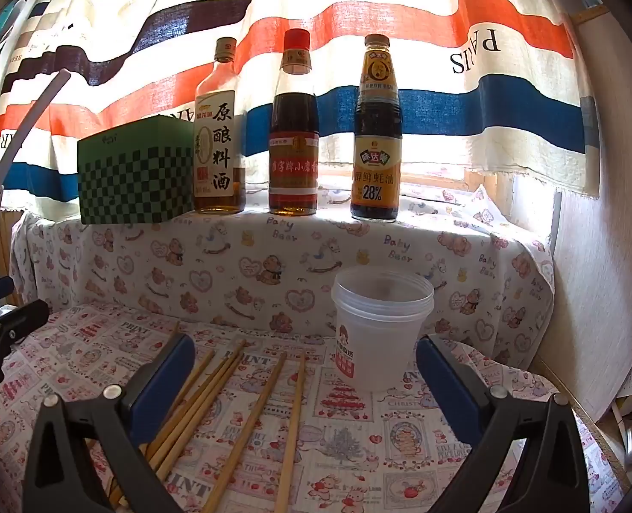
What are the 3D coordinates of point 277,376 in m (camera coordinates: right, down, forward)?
(-0.038, 0.123, 0.246)

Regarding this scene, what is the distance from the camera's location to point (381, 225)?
0.284 metres

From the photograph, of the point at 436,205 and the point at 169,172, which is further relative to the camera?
the point at 436,205

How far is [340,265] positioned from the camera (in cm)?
29.9

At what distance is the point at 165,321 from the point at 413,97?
0.463m

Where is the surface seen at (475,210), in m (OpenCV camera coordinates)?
(0.253, -0.073, 0.355)

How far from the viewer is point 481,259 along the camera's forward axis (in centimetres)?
28.4

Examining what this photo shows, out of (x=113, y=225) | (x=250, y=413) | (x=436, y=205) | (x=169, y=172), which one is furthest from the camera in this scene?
(x=436, y=205)

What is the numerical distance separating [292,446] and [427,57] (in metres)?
0.468

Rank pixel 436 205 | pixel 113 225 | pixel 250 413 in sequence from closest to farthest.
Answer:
pixel 250 413, pixel 113 225, pixel 436 205

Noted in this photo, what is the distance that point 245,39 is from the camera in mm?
276

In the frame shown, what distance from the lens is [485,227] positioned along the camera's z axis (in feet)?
0.949

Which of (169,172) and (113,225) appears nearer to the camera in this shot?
(169,172)

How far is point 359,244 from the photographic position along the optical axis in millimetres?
288

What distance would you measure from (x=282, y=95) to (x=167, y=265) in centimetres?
26.7

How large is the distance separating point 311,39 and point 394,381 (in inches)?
17.90

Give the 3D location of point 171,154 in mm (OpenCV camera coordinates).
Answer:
(-178, -128, 271)

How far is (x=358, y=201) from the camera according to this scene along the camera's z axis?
0.982 ft

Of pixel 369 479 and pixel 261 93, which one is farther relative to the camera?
pixel 261 93

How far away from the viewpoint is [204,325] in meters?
0.325

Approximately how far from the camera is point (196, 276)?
0.315 metres

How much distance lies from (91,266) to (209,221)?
0.256 meters

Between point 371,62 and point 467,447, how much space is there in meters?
0.407
